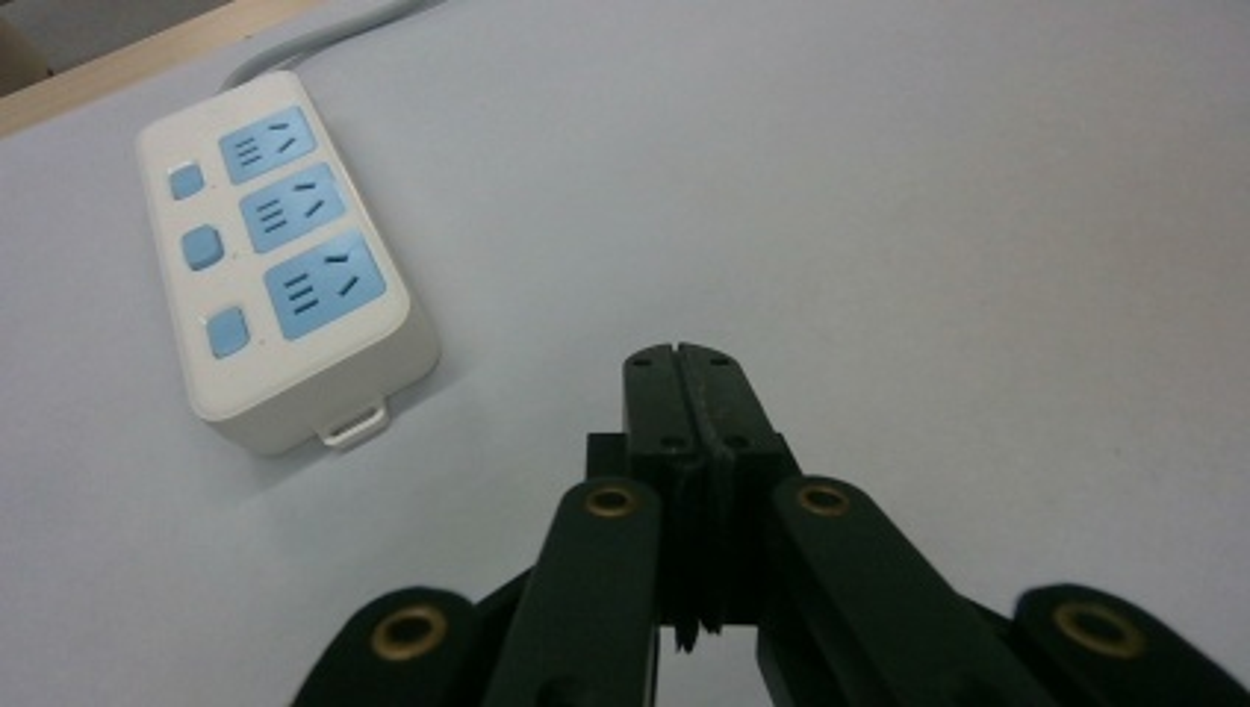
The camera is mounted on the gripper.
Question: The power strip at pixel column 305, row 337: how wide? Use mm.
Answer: 70mm

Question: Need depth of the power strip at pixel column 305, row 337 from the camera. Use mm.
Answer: 194mm

